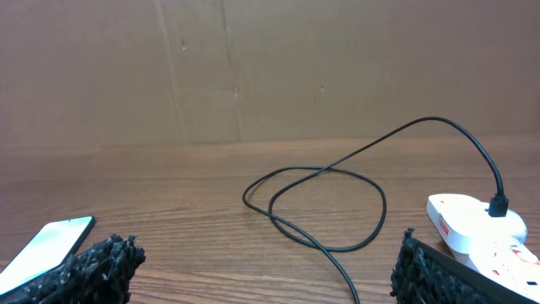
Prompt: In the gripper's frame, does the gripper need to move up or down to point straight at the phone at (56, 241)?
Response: Down

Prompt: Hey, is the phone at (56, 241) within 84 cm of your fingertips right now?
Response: Yes

